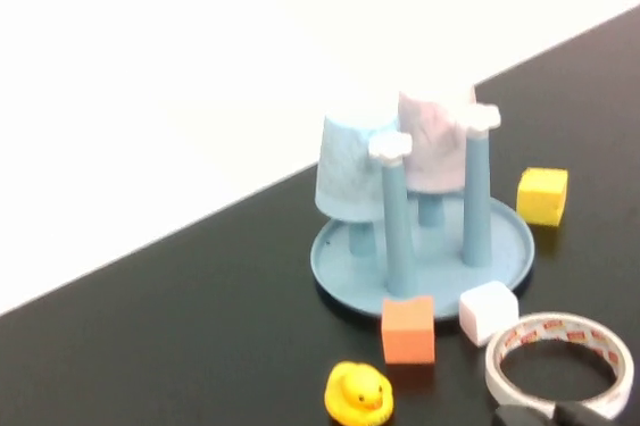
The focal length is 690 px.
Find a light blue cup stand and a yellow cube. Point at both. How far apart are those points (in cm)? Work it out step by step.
Light blue cup stand: pixel (437, 247), depth ~ 66.5 cm
Yellow cube: pixel (542, 186), depth ~ 65.6 cm
Difference across the image ~ 11.2 cm
Depth difference = 66.5 - 65.6 = 0.9 cm
Distance = sqrt(difference across the image**2 + depth difference**2) = sqrt(11.2**2 + 0.9**2) = 11.2 cm
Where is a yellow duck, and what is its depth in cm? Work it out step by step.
Position in the image: (358, 394)
Edge pixels: (325, 395), (392, 395)
Apparent size = 392 - 325 = 67 px
Real size ~ 4.9 cm
Distance = focal length * real size / apparent size = 690 * 4.9 / 67 = 50.5 cm
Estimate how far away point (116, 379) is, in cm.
58.2
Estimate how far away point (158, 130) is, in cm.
71.2
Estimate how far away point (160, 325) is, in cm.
63.4
